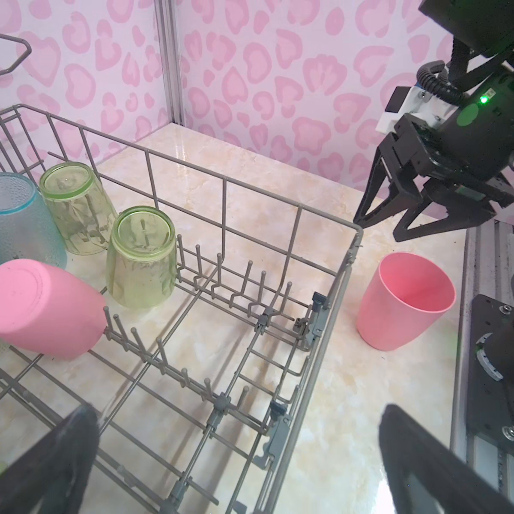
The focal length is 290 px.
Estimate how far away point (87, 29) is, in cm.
53.6
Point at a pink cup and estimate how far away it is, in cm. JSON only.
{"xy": [410, 290], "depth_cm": 35.8}
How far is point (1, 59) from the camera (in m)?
0.450
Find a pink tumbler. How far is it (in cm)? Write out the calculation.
Pixel: (37, 306)
Edge pixels: (28, 349), (55, 267)
Size in the image = √((55 - 28)² + (349 - 267)²) = 86 px
Physical size ≈ 7.0 cm
Distance = focal length · physical size / size in the image = 290 · 7.0 / 86 = 23.6 cm
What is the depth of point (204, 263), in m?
0.453
